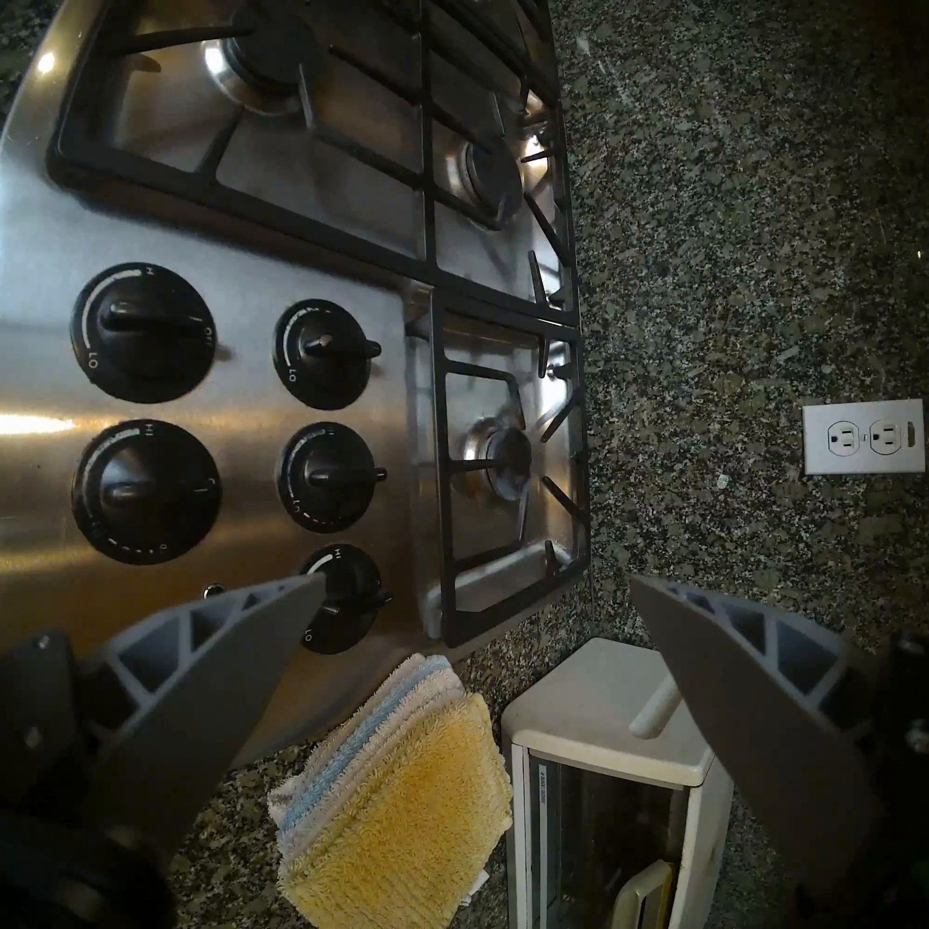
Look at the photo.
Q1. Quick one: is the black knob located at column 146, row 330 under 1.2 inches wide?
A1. no

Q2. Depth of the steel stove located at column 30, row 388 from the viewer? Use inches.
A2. 6.4 inches

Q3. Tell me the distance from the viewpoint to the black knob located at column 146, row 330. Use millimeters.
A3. 195 millimeters

